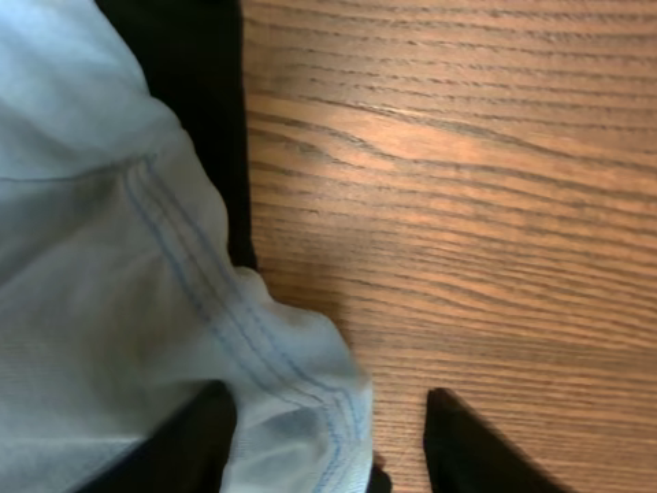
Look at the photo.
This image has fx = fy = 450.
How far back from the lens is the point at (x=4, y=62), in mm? 113 mm
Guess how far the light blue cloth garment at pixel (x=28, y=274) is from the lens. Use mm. 128 mm
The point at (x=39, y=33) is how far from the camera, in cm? 11.2 cm
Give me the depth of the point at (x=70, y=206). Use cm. 13.0 cm
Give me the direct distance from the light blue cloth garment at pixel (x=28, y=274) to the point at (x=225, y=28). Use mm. 92 mm
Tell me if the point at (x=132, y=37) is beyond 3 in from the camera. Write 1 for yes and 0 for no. 1
